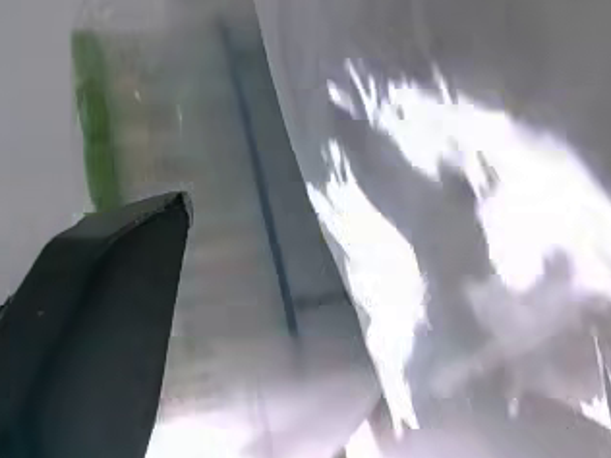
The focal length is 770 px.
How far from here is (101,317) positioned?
0.08 meters

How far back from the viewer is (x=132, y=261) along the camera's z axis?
0.285ft

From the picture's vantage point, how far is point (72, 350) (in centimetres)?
7.4

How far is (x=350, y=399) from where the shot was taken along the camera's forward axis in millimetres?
301

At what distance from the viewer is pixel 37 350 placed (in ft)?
0.23

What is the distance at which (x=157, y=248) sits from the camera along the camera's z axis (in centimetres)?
9.4

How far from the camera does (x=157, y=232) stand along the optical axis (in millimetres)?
93

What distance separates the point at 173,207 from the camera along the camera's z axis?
0.330 ft

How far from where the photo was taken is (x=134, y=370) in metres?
0.09
